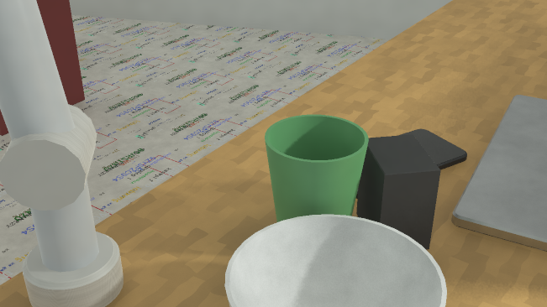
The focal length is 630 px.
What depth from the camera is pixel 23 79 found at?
1.260ft

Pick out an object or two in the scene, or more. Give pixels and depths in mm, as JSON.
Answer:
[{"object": "box", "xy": [399, 186], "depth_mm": 496}, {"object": "bowl", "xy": [334, 293], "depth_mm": 476}, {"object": "cup", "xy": [315, 178], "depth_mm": 470}]

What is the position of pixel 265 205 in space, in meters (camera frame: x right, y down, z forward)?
(-0.008, 0.049, 0.592)

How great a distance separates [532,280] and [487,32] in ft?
2.083

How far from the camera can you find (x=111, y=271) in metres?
0.464

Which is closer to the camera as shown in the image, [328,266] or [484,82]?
[328,266]

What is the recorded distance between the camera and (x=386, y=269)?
467 millimetres

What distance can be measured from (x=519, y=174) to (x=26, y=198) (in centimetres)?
45.0

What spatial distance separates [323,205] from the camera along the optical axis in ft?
1.596

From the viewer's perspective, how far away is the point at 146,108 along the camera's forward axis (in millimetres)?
2777

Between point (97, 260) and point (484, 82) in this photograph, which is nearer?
point (97, 260)

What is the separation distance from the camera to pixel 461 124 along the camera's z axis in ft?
2.431

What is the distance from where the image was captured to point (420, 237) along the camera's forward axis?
1.723 feet

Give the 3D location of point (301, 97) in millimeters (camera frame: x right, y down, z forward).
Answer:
(35, -71, 809)

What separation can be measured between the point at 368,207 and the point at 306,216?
0.274 ft

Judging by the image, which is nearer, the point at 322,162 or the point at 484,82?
the point at 322,162

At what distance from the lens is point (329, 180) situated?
473 millimetres

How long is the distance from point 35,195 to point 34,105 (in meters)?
0.061
